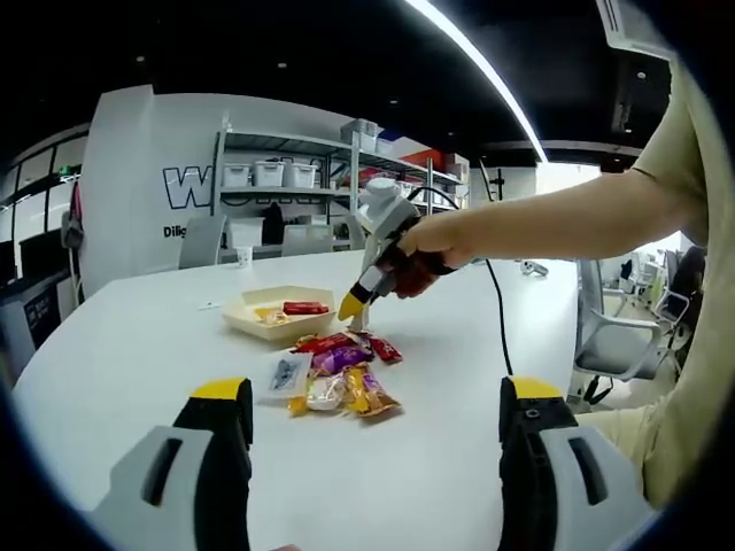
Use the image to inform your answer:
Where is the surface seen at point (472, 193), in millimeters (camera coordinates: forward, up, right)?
(4931, 1867, 2235)

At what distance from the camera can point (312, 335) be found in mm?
336

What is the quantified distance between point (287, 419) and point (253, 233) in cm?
238.6

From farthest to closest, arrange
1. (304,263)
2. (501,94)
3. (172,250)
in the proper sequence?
1. (501,94)
2. (172,250)
3. (304,263)

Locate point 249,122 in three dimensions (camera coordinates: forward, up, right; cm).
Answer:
(226.5, 190.0, -152.2)

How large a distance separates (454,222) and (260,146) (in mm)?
2803

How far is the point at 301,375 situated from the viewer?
228 millimetres

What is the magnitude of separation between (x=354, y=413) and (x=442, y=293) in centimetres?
44.6

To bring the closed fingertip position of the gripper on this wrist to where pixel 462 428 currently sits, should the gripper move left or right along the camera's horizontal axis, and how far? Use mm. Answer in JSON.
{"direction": "right", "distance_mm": 79}

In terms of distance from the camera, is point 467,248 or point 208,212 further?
point 208,212

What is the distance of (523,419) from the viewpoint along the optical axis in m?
0.07

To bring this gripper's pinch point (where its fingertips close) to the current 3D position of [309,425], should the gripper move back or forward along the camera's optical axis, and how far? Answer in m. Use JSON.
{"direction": "forward", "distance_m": 0.051}

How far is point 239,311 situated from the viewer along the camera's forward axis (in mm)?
389

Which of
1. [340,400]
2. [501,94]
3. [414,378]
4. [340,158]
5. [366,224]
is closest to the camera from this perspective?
[340,400]

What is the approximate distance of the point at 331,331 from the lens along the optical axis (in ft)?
1.21

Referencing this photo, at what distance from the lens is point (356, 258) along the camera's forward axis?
3.596 feet

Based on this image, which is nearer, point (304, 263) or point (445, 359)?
point (445, 359)

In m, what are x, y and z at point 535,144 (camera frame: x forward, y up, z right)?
(3.163, 2.384, 2.927)

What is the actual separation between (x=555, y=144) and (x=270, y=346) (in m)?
5.37

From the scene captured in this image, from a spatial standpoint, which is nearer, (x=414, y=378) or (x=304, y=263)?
(x=414, y=378)

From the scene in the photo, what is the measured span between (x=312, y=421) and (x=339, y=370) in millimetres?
81

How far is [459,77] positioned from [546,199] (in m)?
3.53

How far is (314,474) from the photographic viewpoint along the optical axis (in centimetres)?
12.5

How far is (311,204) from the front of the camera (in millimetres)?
2975

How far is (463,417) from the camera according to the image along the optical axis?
184mm

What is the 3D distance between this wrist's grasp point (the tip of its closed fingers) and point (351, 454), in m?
0.09

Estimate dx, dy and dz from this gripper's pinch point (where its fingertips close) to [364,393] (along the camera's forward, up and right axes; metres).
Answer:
(0.084, -0.058, -0.005)
